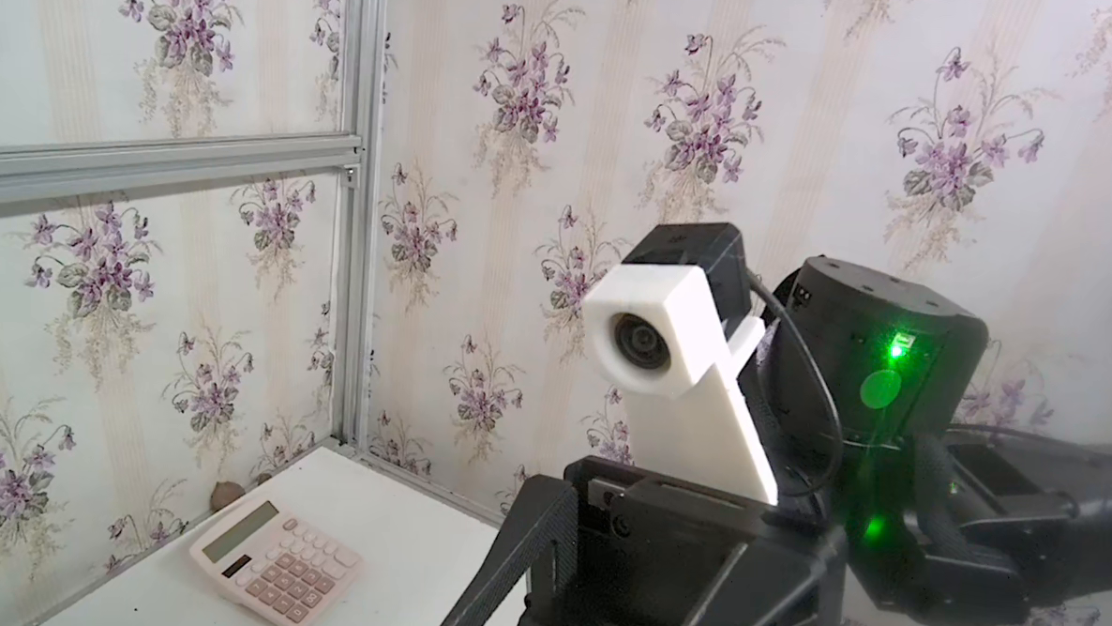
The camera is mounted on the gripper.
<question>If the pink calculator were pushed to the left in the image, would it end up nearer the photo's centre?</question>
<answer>no</answer>
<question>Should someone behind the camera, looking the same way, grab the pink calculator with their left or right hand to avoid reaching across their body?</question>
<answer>left</answer>
